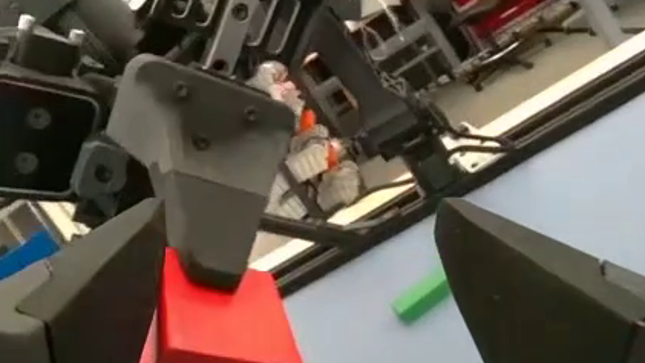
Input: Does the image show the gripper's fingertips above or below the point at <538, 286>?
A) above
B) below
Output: A) above
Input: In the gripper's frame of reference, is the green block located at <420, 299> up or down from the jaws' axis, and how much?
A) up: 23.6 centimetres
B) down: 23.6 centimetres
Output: B) down: 23.6 centimetres
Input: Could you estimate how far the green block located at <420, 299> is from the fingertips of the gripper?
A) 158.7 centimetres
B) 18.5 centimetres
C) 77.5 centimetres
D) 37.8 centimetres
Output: D) 37.8 centimetres
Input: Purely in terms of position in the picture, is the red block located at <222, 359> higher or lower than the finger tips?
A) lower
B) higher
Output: A) lower
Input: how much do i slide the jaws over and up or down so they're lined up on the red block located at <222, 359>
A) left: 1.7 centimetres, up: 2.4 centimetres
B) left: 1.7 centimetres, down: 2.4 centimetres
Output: B) left: 1.7 centimetres, down: 2.4 centimetres
